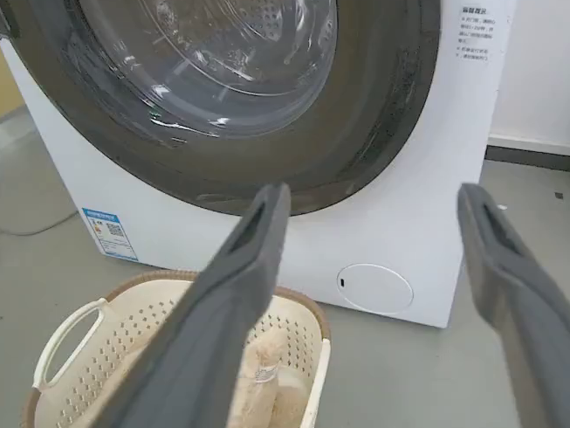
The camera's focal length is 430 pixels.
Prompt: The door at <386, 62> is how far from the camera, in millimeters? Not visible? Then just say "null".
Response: 365 mm

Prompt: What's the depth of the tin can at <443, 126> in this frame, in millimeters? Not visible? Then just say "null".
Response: null

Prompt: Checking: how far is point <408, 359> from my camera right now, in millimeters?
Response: 640 mm

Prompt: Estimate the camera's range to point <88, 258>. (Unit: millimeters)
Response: 892 mm

